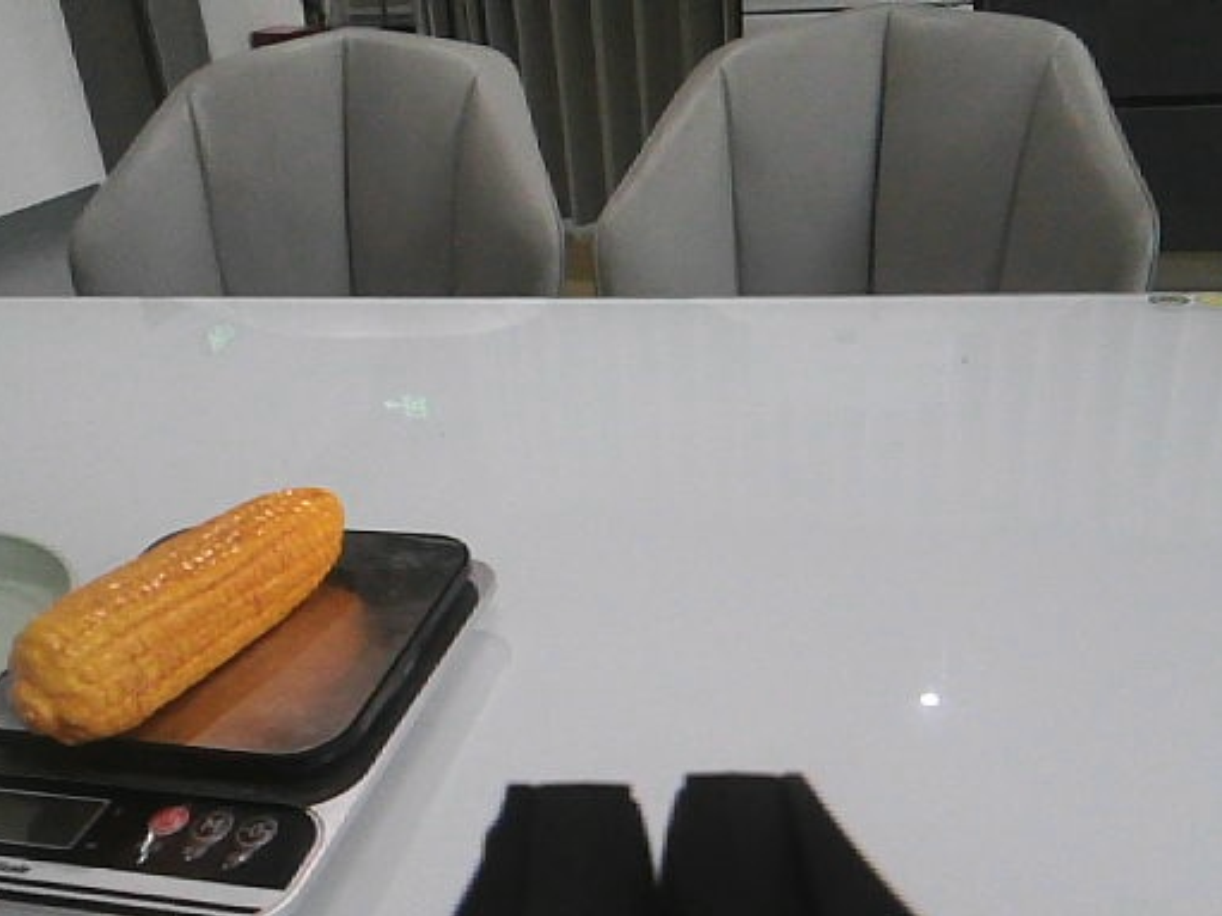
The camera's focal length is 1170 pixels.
Query: what's the camera-frame offset from the corn at column 123, row 644 to the scale at column 187, row 826 (left/right, up/down, forward/back)?
Result: 2.3 centimeters right, then 5.3 centimeters down, then 0.9 centimeters back
Query: Does the corn measure narrower than 8 centimeters? True or false?
Result: true
